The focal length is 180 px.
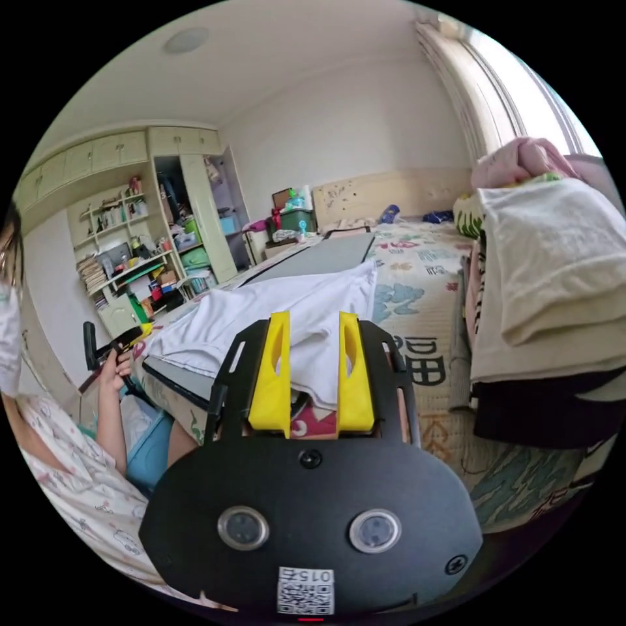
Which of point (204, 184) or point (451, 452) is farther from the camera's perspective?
point (204, 184)

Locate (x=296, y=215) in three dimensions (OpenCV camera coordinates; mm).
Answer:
(-274, -1559, 2552)

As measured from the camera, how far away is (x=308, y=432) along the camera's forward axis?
235 mm

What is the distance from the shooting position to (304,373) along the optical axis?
28.4cm

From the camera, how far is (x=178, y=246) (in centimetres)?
244.1

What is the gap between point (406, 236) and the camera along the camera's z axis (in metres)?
1.212

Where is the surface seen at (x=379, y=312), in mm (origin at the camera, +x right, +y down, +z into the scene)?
(161, -15, 437)

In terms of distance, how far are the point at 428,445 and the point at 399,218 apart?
110.51 inches

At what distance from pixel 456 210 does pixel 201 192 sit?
380.7 centimetres

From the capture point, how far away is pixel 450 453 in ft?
0.490

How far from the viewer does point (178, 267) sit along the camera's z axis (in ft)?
8.114

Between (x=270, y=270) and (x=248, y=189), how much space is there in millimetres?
3167

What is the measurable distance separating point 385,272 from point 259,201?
3440 millimetres

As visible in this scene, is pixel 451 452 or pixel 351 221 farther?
pixel 351 221

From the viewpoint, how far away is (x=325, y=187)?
2.526 m

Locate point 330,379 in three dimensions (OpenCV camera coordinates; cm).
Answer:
(2.5, 9.5, 28.0)

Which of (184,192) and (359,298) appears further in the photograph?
(184,192)

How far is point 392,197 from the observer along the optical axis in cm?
219.9

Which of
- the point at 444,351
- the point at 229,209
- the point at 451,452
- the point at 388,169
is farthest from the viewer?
the point at 229,209

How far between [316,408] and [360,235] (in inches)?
67.19

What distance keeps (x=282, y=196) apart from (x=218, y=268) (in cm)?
176.1

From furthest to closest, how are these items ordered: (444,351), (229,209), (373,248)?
(229,209), (373,248), (444,351)

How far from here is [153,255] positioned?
7.326 ft
